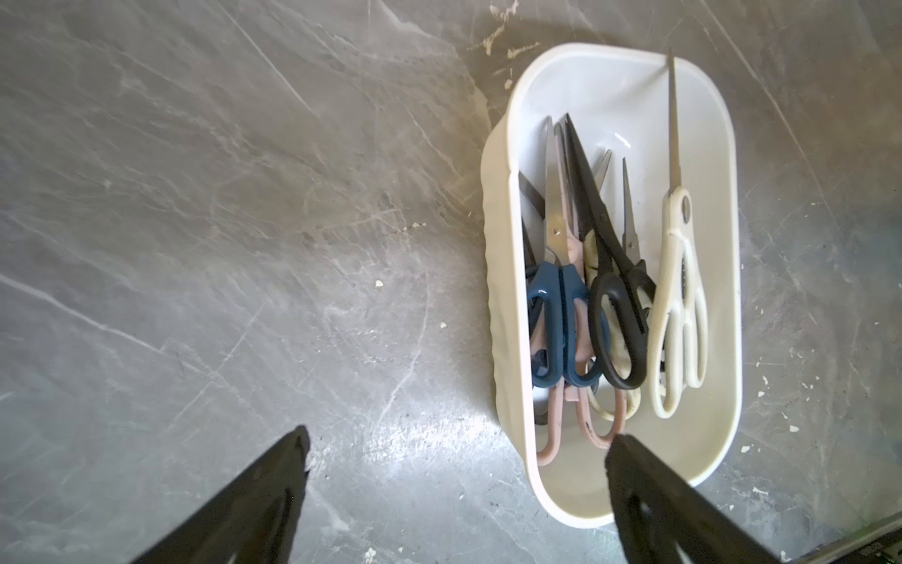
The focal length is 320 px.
Operator: Along the direction of approach, how far does the white storage box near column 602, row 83 lie ahead of the tips (mm)?
Robot: 153 millimetres.
Operator: How far does the TCP still need to travel forward to reach the level of the scissors near column 678, row 320 (mm)?
Robot: 95 millimetres.
Operator: Tell me if the tool tip is pointed at the white storage box with no more than 50 millimetres of miss.
Robot: No.
Operator: How far is the scissors near column 678, row 320 laterally from where the fingertips are (mm)?
Robot: Right 136 millimetres.
